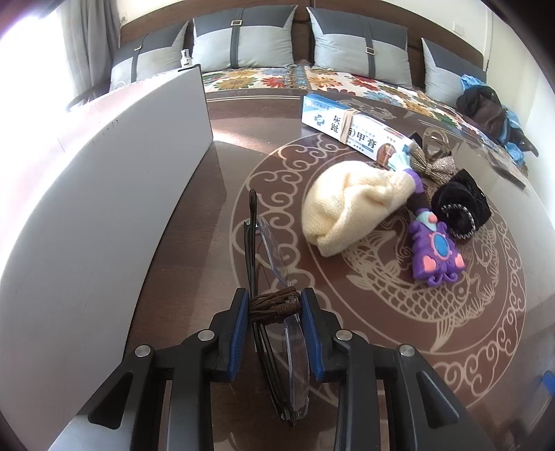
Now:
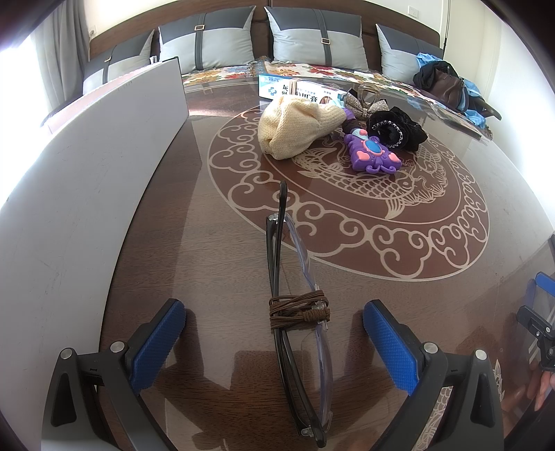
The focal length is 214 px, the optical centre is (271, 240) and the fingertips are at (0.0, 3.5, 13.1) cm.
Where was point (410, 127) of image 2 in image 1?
[478, 204]
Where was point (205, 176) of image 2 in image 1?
[226, 265]
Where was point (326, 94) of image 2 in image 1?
[389, 141]
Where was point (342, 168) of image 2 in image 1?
[399, 271]
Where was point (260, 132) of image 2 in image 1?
[308, 221]
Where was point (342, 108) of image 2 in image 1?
[409, 170]
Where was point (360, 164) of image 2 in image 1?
[423, 275]
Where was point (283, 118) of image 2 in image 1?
[346, 214]
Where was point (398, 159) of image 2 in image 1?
[462, 261]
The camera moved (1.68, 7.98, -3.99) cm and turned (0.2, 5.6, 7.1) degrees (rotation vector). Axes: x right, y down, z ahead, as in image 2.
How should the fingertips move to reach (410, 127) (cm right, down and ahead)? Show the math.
In image 1: (478, 204)
Lens distortion: too large to triangulate
Depth ~ 19.4 cm
Right of the camera ~ 17.0 cm
Down from the camera ~ -13.9 cm
Offset = (right, down, depth) - fingertips = (17.0, -13.9, 19.4) - (0.0, 3.5, 13.1) = (17.0, -17.4, 6.3) cm
If I closed now, would that point be between the fingertips? no
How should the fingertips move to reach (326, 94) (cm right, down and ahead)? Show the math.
In image 1: (389, 141)
Lens distortion: too large to triangulate
Depth ~ 22.8 cm
Right of the camera ~ 7.3 cm
Down from the camera ~ -19.4 cm
Offset = (right, down, depth) - fingertips = (7.3, -19.4, 22.8) - (0.0, 3.5, 13.1) = (7.3, -22.9, 9.7) cm
If I closed now, would that point be between the fingertips? no
